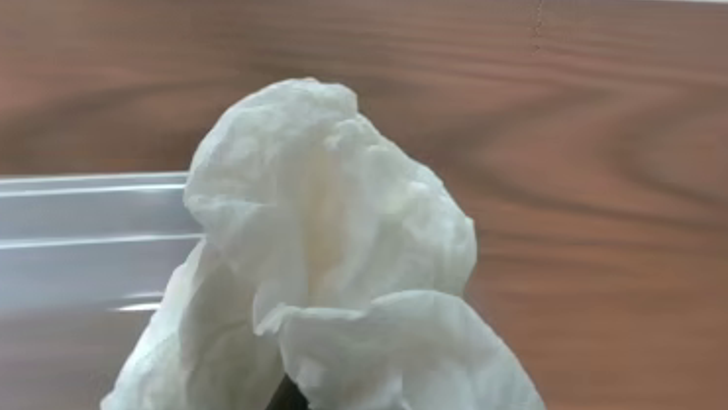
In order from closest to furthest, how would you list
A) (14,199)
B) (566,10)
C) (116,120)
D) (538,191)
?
(14,199)
(116,120)
(538,191)
(566,10)

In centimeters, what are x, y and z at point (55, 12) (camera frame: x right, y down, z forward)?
(-15.2, -9.5, 30.2)

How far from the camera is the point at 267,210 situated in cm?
8.6

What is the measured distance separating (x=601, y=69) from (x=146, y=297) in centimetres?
25.9

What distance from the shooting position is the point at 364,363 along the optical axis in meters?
0.079

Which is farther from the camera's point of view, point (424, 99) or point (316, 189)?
point (424, 99)

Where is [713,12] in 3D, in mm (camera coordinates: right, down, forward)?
(209, -115, 378)

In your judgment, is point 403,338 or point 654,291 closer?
point 403,338

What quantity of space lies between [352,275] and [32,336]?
20.1 centimetres

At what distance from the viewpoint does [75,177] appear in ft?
0.887

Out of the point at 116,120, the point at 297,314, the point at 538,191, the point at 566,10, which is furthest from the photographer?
the point at 566,10

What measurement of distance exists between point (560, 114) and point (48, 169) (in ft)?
0.808

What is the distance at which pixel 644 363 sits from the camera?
281 millimetres

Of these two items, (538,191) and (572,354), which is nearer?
(572,354)

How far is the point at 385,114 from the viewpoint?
0.310m

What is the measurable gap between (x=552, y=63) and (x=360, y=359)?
297 millimetres

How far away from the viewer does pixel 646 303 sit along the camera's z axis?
0.962ft

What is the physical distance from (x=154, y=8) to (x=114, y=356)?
0.172 m

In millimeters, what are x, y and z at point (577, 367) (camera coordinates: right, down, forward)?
(90, 68, 276)

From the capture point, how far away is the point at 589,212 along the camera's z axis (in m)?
0.307

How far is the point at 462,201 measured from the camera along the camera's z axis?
298 mm

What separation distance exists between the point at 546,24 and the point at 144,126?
0.729 feet

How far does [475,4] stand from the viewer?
350mm
